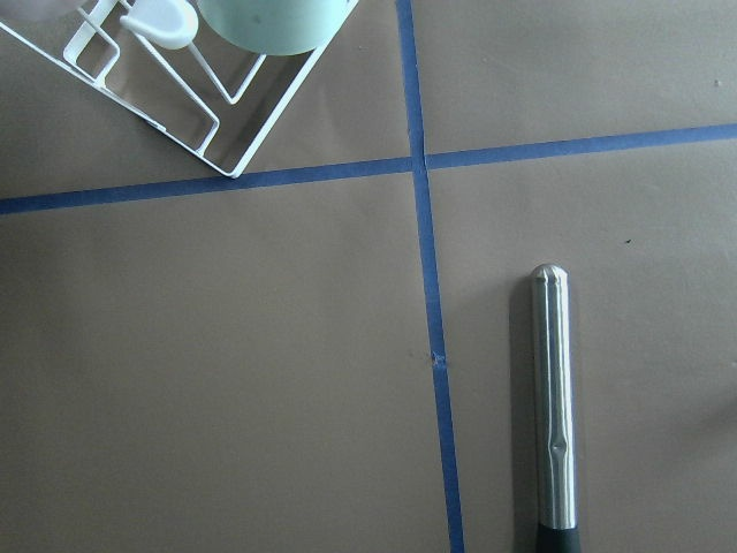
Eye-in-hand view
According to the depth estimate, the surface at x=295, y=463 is 36.5 cm from the camera.
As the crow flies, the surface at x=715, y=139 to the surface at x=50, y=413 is 48.4 cm.
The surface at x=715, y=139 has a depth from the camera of 35.9 cm.
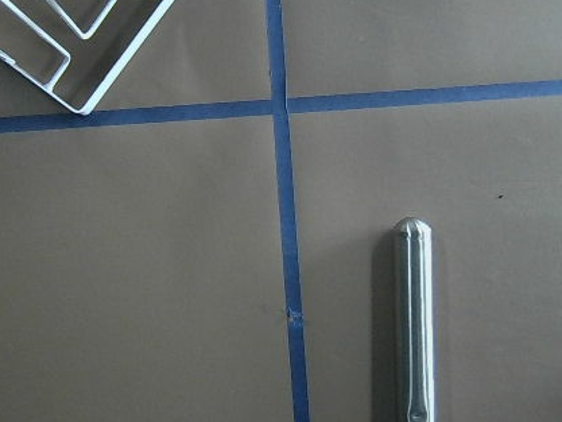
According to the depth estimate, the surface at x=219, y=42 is 39.1 cm from the camera.
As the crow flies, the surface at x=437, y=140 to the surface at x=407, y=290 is 9.6 cm.
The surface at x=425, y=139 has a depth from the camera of 39.8 cm.
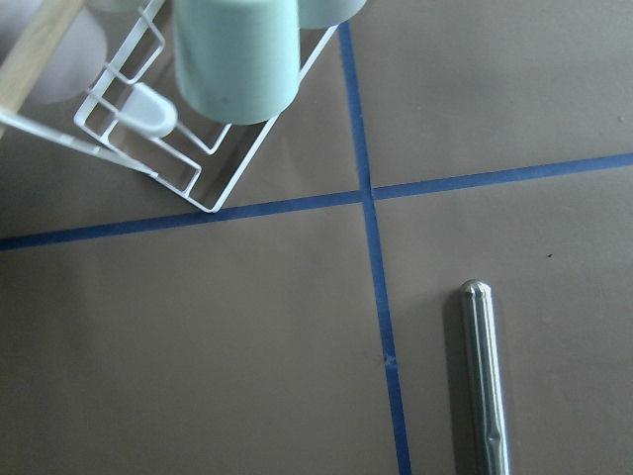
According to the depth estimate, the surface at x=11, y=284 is 37.0 cm from the camera.
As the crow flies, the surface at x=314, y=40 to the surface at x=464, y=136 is 14.0 cm.
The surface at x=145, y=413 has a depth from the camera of 36.9 cm.
